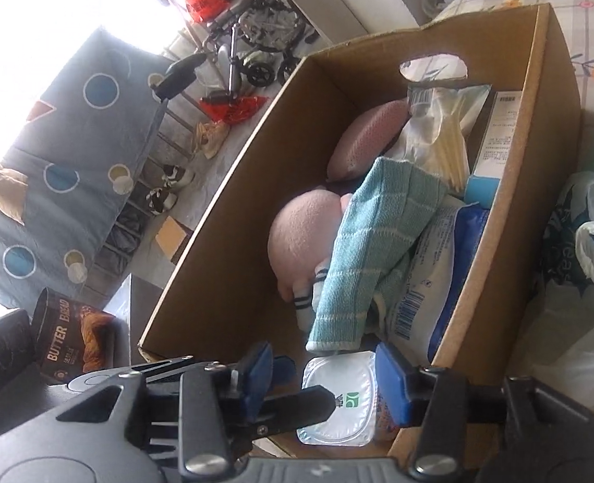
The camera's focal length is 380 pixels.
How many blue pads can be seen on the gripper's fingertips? There are two blue pads.
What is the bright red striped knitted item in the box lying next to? It's teal, not red; beside a pink plush-like item
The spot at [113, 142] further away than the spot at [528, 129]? Yes
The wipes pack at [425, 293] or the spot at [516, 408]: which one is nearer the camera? spot at [516, 408]
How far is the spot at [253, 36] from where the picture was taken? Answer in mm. 1661
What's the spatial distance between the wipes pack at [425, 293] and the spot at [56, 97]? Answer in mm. 2314
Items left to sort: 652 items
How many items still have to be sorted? 652 items
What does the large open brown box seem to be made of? Cardboard
